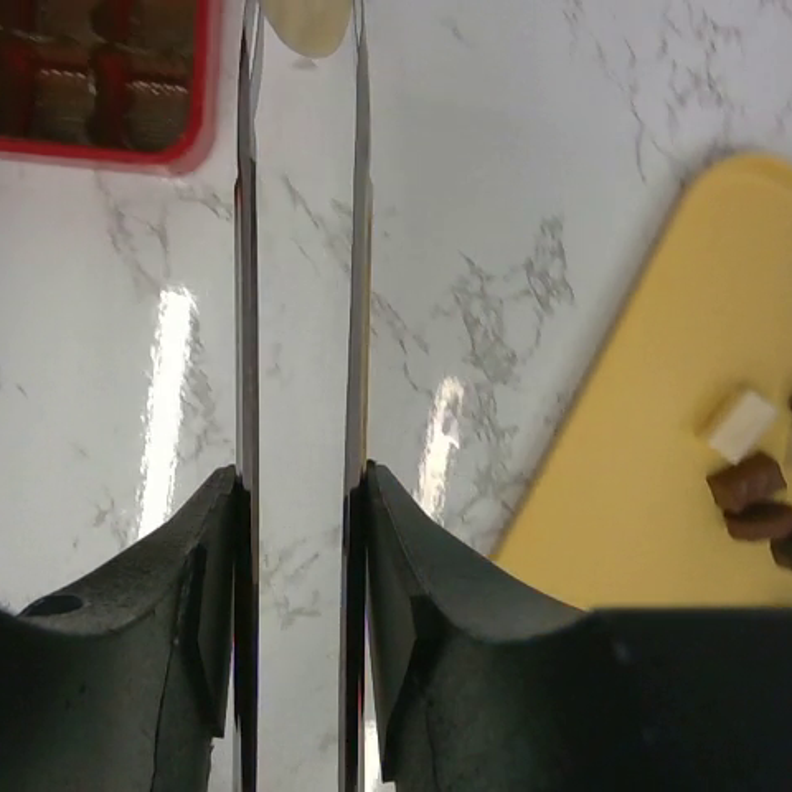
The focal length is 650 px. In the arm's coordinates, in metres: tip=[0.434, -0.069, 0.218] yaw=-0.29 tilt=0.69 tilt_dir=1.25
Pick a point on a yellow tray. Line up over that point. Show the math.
Yellow tray: pixel (619, 527)
Where the gripper would land: (293, 362)
Error right in the picture ≈ 0.190 m
Error up in the picture ≈ -0.098 m
Picture right, in the arm's axes = (cos(yaw), sin(yaw)) = (cos(-0.29), sin(-0.29)) = (0.958, -0.286)
Picture up, in the arm's axes = (-sin(yaw), cos(yaw)) = (0.286, 0.958)
Move = error right × picture right + error up × picture up = 0.190 × (0.958, -0.286) + (-0.098) × (0.286, 0.958) = (0.154, -0.148) m
New position = tip + move = (0.434, -0.069) + (0.154, -0.148) = (0.588, -0.217) m
Length of the move = √(0.154² + (-0.148)²) = 0.214 m
Lined up already (within 0.02 m)? 0.214 ≥ 0.02, so no
